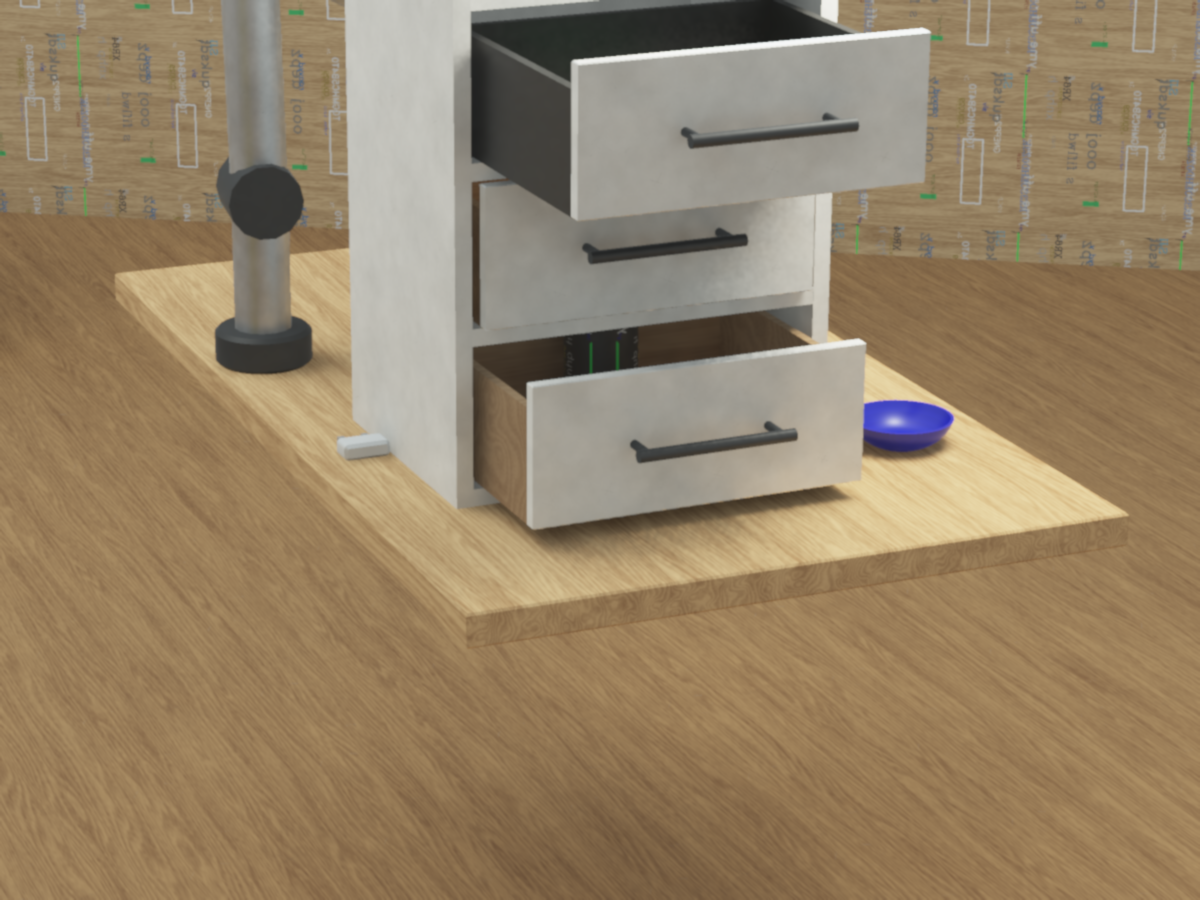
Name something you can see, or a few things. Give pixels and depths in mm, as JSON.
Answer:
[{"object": "charger", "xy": [363, 446], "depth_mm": 2949}]

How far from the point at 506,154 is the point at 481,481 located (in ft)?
0.993

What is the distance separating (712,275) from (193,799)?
3.922ft

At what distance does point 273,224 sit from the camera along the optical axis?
313.7 centimetres

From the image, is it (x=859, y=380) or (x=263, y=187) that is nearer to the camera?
(x=859, y=380)

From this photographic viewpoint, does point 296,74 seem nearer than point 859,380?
No

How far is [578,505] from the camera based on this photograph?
108.53 inches

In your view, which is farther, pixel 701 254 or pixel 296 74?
pixel 296 74

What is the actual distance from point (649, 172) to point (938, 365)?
2.740m

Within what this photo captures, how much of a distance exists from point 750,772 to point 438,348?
3.799 feet

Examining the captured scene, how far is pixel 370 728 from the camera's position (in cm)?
395.7

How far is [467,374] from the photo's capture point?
2.803 metres

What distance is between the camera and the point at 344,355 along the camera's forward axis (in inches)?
127.42

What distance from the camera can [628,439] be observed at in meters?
2.757

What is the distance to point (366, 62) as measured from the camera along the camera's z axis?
9.513 feet

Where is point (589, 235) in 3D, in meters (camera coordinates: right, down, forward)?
(-0.009, -0.178, 2.797)

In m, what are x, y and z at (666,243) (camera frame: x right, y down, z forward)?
(0.055, -0.171, 2.793)

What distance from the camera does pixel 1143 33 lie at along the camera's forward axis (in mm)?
5677
